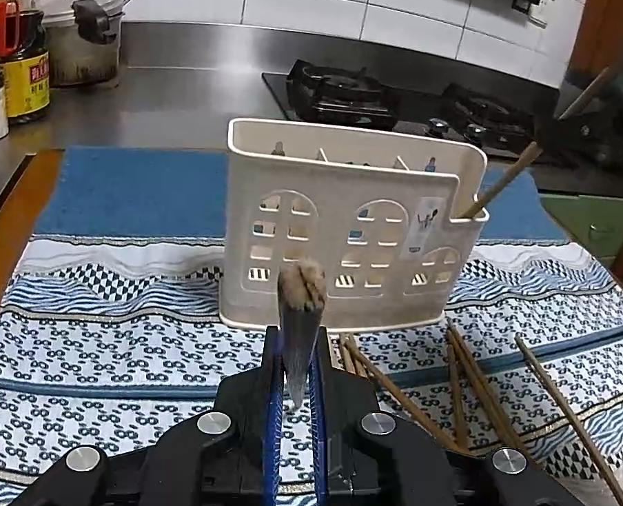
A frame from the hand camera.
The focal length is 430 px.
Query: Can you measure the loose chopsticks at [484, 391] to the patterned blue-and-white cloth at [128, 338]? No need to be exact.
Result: 269 millimetres.
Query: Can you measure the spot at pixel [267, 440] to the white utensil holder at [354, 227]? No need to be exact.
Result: 208 millimetres.
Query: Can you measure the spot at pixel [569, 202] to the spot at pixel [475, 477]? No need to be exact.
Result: 1025 millimetres.
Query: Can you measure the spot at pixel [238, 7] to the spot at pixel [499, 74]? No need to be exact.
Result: 845 millimetres.
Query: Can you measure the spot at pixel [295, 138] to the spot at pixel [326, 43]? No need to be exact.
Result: 868 millimetres.
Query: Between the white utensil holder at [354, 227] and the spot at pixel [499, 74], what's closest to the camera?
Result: The white utensil holder at [354, 227].
